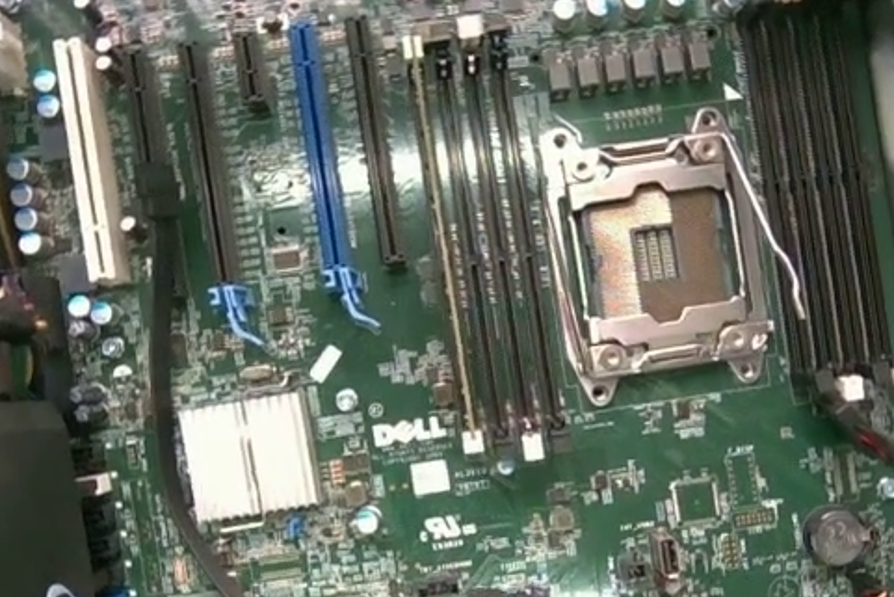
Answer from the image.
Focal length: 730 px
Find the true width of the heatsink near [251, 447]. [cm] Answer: 4.6 cm
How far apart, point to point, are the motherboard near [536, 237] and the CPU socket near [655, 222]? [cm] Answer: 4.4 cm
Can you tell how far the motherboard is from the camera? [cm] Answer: 27.0 cm
